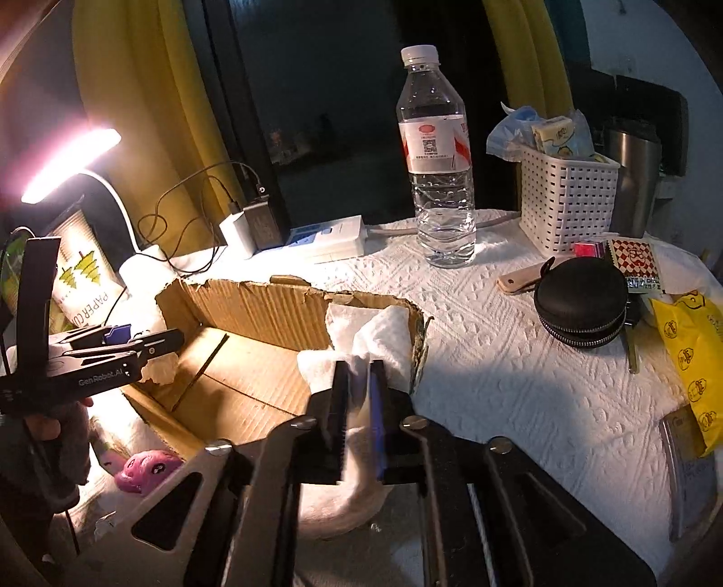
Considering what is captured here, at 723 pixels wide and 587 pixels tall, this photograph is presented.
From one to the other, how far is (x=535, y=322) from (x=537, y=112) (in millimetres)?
717

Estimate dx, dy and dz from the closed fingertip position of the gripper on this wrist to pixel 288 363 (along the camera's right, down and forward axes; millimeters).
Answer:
(-60, 21, 98)

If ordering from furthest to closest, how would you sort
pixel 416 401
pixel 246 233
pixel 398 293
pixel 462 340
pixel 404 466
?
pixel 246 233, pixel 398 293, pixel 462 340, pixel 416 401, pixel 404 466

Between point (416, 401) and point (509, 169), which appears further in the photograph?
point (509, 169)

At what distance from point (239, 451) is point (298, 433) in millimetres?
20

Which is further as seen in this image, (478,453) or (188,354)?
(188,354)

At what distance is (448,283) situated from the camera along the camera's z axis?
10.43 inches

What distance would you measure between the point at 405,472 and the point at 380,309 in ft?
0.327

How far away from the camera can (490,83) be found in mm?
552

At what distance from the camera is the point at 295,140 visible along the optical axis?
663 millimetres

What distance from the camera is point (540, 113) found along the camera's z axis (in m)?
0.525

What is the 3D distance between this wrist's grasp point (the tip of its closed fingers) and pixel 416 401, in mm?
71

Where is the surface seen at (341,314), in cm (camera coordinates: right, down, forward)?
(-0.9, 1.1, 15.9)

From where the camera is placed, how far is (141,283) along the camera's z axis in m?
0.354

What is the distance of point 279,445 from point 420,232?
25.7 centimetres

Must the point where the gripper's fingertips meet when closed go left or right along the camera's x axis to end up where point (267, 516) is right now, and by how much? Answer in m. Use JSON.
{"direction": "left", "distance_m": 0.020}

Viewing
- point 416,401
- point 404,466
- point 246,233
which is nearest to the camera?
point 404,466

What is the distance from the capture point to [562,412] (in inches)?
5.35

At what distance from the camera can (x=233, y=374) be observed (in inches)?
8.94

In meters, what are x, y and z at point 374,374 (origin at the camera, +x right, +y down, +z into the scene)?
(0.007, 0.032, 0.111)

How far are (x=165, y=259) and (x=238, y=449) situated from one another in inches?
16.84

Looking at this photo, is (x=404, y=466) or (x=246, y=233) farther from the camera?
(x=246, y=233)

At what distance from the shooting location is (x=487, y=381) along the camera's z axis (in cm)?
17.4

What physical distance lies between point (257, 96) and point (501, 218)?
0.661 metres

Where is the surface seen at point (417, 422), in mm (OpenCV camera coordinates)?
(18, 39, 79)

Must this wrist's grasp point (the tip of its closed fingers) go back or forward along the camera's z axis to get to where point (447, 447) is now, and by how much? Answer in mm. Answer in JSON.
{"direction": "back", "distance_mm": 63}

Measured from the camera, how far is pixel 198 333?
0.277m
